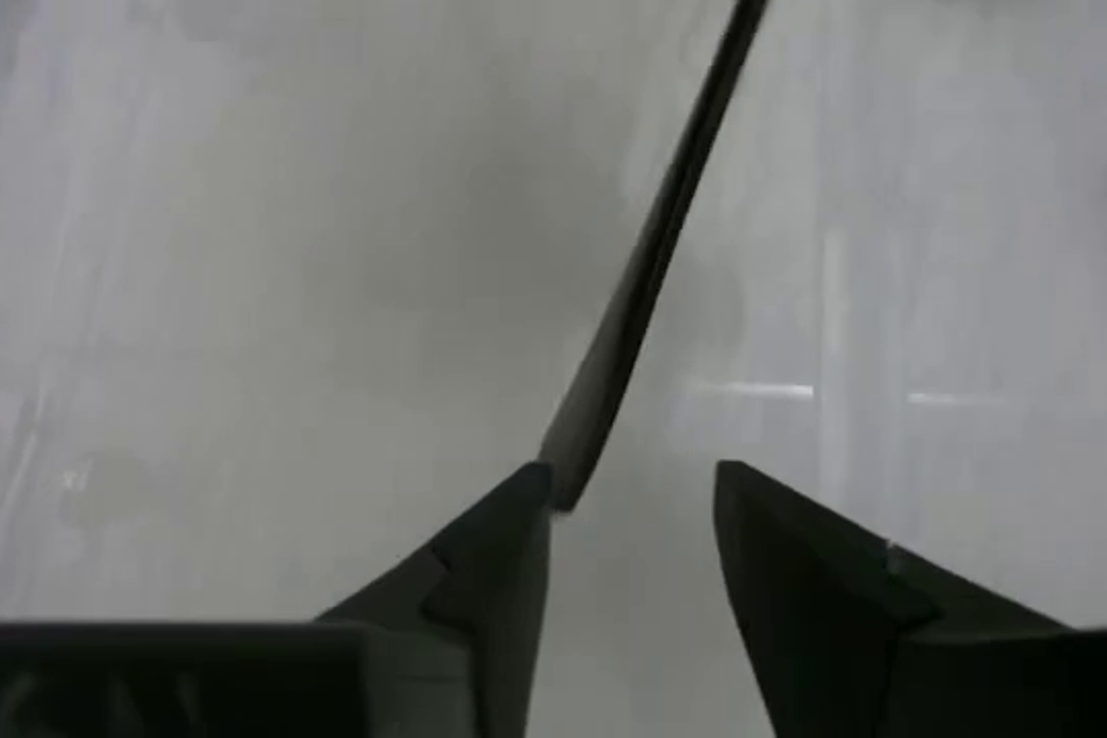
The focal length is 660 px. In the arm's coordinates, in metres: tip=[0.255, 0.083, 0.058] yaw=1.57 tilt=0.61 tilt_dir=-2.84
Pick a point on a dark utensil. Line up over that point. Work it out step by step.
Dark utensil: at (650, 247)
Where the gripper would land: (663, 498)
Offset right in the image ≈ -0.002 m
Offset up in the image ≈ 0.069 m
Image right, in the arm's axes = (cos(yaw), sin(yaw)) = (cos(1.57), sin(1.57)) = (0.001, 1.000)
Image up, in the arm's axes = (-sin(yaw), cos(yaw)) = (-1.000, 0.001)
Move = offset right × image right + offset up × image up = -0.002 × (0.001, 1.000) + 0.069 × (-1.000, 0.001) = (-0.069, -0.002) m
Goal = tip + move = (0.255, 0.083) + (-0.069, -0.002) = (0.186, 0.081) m
Length of the move = √((-0.069)² + (-0.002)²) = 0.069 m
Lined up before the move (within 0.02 m)? 0.069 ≥ 0.02, so no
